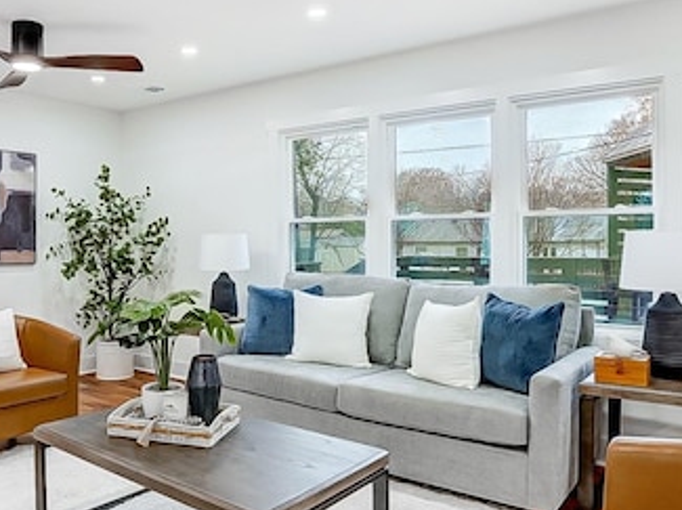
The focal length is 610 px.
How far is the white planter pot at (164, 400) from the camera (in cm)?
259.8
